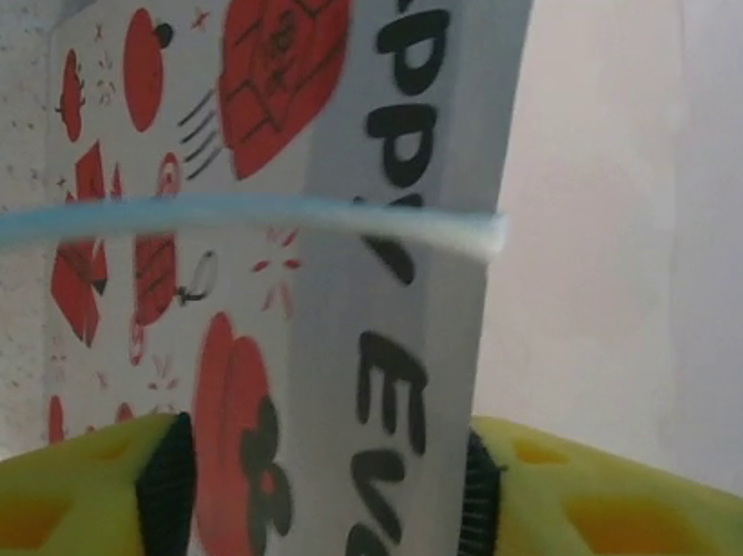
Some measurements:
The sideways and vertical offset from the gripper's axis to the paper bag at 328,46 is 1 mm right and 38 mm up.
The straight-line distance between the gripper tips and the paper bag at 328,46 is 71 mm.
